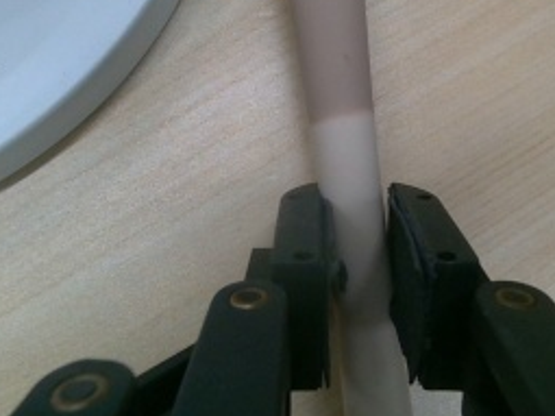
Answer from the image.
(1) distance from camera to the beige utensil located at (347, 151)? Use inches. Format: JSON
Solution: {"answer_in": 3.4}
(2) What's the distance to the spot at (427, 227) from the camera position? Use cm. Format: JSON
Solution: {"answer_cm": 7.8}
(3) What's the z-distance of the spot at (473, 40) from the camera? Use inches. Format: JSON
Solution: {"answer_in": 4.7}
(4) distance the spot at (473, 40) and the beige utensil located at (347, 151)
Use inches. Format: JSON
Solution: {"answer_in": 2.3}
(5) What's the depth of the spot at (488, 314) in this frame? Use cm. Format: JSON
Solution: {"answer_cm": 6.2}
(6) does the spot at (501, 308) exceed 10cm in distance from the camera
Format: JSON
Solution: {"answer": false}
